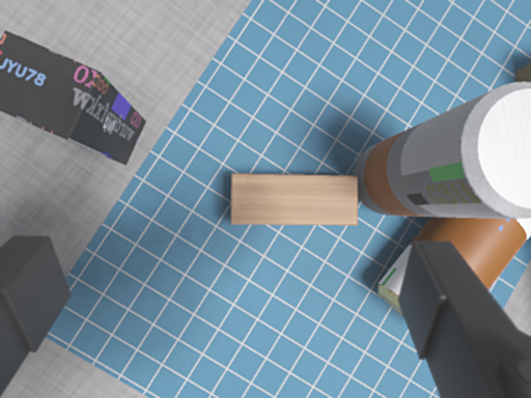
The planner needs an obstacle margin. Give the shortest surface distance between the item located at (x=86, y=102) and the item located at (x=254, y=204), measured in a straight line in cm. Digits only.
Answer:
6.8
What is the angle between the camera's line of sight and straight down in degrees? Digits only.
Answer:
6
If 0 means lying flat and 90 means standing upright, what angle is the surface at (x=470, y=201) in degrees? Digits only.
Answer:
90
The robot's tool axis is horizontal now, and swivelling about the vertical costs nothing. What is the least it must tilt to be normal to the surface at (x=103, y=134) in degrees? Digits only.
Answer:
0
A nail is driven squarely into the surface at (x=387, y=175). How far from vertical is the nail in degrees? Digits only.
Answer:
90
